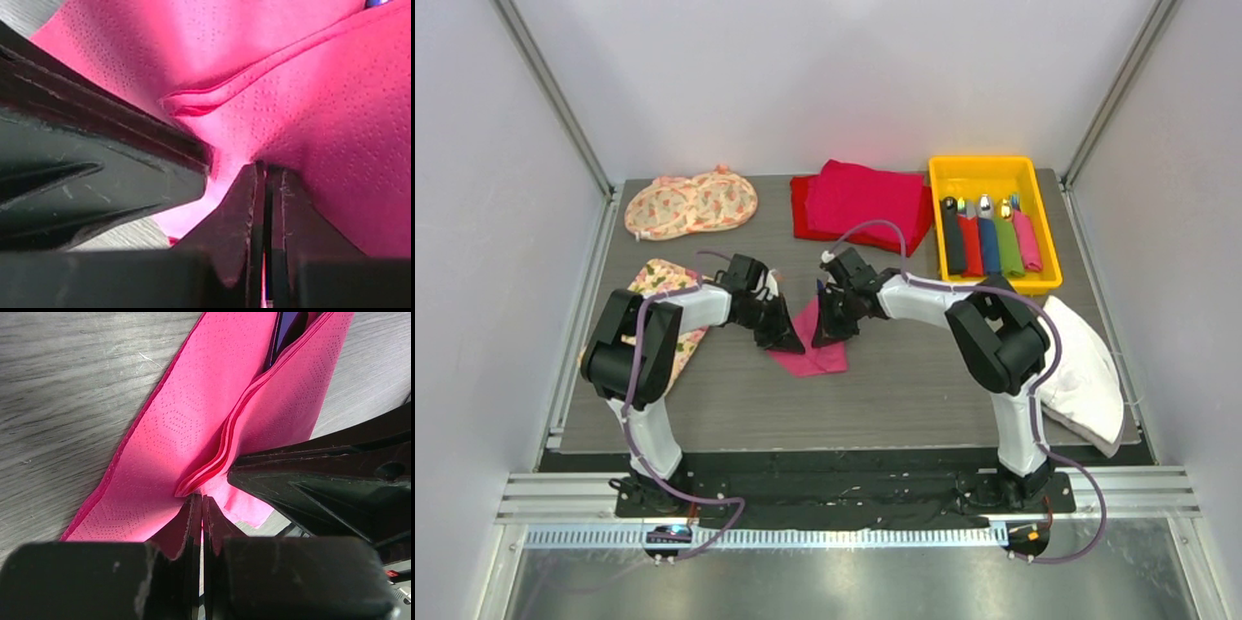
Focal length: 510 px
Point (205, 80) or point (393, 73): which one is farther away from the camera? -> Point (205, 80)
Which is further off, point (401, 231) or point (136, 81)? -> Point (136, 81)
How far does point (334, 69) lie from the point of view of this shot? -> About 4.5 in
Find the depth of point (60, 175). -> About 5.5 in
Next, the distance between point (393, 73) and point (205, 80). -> About 2.4 in
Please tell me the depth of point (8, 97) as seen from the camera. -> About 4.6 in
